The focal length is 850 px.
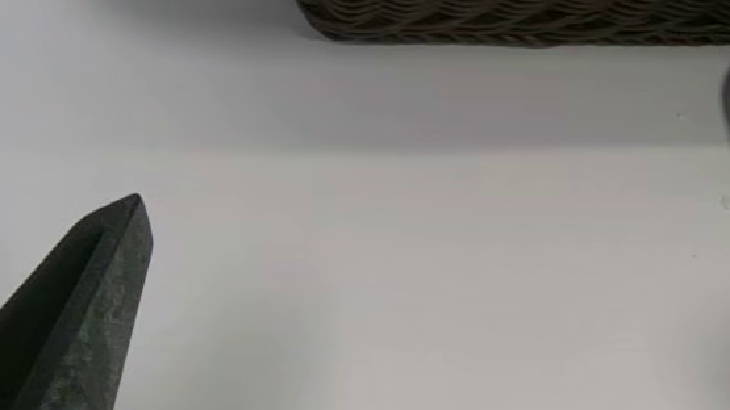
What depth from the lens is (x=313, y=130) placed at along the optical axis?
313mm

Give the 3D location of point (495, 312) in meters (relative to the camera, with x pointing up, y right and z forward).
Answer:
(-0.036, 0.044, 0.281)

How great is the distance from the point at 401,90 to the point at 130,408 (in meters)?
0.152

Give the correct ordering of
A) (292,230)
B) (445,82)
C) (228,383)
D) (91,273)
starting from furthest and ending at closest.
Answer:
(445,82) > (292,230) > (228,383) > (91,273)

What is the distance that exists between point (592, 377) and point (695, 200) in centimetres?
8.4

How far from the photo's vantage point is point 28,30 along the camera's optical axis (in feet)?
1.073

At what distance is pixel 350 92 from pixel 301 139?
28 mm

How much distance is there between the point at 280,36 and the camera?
1.097 ft

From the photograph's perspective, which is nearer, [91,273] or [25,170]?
[91,273]

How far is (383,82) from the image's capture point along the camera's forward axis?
0.326 m

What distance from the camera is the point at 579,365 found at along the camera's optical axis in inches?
10.74

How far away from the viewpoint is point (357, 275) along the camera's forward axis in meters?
0.284

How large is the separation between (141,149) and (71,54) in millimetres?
51

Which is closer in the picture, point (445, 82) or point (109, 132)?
point (109, 132)

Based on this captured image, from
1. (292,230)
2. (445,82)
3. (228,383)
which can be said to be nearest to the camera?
(228,383)

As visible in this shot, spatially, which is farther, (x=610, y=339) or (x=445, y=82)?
(x=445, y=82)

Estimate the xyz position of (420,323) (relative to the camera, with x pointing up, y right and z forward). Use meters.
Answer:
(-0.039, 0.018, 0.277)

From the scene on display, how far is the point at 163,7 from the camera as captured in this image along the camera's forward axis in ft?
1.106

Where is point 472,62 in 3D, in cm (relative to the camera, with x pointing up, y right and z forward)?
(5.5, 4.2, 33.4)

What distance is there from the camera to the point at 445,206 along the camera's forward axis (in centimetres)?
30.0

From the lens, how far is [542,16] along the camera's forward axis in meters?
0.322

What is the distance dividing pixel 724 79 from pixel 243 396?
0.226 metres

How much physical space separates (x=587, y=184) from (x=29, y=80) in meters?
0.207
